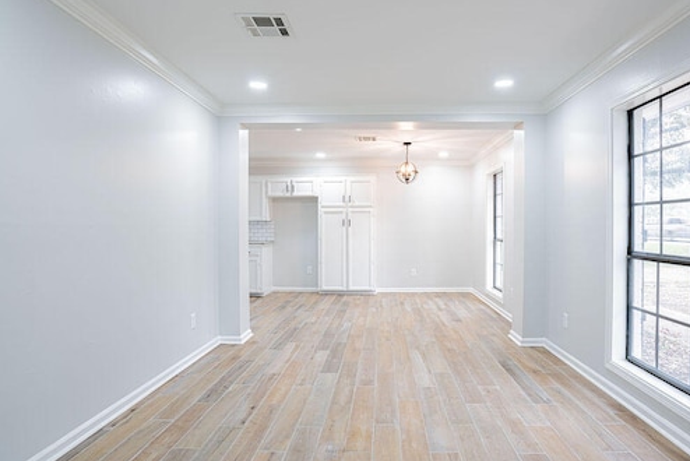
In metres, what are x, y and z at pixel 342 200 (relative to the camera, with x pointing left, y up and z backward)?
(0.01, 0.55, -7.28)

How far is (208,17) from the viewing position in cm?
254

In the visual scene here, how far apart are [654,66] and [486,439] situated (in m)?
2.50

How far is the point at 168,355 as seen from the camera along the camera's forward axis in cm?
340

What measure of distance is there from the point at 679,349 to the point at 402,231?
533cm

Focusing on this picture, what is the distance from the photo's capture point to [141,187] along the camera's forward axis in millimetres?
3003

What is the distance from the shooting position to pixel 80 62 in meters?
2.43

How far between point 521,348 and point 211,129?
12.8 ft

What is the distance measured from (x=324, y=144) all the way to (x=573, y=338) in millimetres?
4210

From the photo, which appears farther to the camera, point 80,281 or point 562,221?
point 562,221

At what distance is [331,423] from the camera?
2.54 m

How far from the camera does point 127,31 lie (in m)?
2.76

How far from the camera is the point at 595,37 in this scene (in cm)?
255

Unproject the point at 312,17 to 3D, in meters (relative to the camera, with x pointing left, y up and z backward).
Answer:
(0.19, 1.31, -2.47)

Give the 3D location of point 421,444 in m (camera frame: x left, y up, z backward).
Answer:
(-0.44, -1.22, -2.25)

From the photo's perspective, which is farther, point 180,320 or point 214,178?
point 214,178

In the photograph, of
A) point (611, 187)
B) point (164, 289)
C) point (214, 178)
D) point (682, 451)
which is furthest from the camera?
point (214, 178)

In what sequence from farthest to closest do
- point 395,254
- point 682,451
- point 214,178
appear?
point 395,254 → point 214,178 → point 682,451

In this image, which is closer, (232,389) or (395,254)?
(232,389)

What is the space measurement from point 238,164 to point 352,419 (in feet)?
9.36

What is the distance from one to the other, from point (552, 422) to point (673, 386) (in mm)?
778

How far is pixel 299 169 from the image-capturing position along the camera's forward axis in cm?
760

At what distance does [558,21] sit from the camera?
7.82ft
